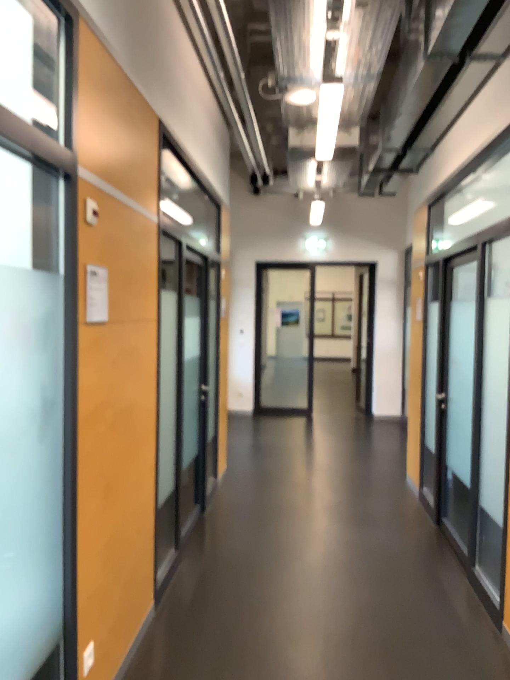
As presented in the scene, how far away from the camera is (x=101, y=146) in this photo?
2152mm

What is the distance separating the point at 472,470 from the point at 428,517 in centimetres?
117

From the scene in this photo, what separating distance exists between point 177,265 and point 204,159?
797 millimetres

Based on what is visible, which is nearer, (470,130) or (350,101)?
(470,130)

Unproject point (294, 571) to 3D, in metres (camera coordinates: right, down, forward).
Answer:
(0.25, 1.47, 3.54)

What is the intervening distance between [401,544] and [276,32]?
3411mm

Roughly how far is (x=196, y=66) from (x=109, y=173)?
1.84m

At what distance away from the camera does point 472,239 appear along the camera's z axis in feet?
12.1

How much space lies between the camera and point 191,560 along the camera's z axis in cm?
368

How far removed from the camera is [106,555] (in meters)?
2.29

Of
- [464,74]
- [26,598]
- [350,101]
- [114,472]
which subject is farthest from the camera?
[350,101]

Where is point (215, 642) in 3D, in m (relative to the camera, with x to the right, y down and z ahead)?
(-0.19, 1.51, 2.80)

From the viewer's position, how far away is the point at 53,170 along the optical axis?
1782mm

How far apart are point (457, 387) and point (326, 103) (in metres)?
2.24

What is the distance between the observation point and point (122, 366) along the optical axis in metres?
2.48

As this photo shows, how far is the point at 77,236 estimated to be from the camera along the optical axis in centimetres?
193

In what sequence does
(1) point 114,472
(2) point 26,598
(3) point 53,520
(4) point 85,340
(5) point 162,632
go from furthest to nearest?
(5) point 162,632 → (1) point 114,472 → (4) point 85,340 → (3) point 53,520 → (2) point 26,598

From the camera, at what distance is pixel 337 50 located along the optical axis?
136 inches

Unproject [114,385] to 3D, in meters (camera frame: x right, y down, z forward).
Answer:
(-0.57, 0.22, 2.36)

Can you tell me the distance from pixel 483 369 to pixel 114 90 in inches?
96.3

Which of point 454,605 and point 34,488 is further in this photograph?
point 454,605

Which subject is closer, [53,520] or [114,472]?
[53,520]

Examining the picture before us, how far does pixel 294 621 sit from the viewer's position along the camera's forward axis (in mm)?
2986
